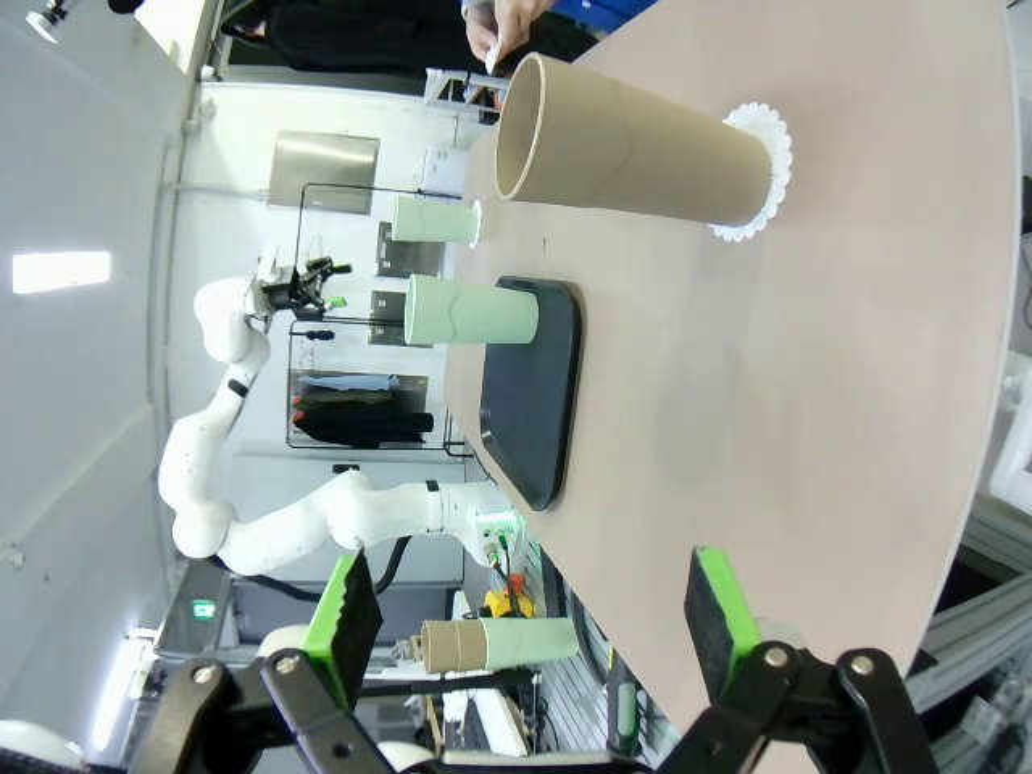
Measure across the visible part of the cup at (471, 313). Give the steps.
Physical size ≈ 6.9 cm
Opposite edges: (468, 342), (474, 286)
Size in the image = √((474 − 468)² + (342 − 286)²) = 56 px
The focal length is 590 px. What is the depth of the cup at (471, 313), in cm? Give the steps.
Depth = focal length × physical size / size in the image = 590 × 6.9 / 56 = 72.7 cm
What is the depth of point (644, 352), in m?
0.481
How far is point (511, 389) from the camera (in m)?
0.800
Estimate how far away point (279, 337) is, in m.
4.187
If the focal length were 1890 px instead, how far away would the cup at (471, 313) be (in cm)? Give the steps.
Depth = focal length × physical size / size in the image = 1890 × 6.9 / 56 = 232.9 cm
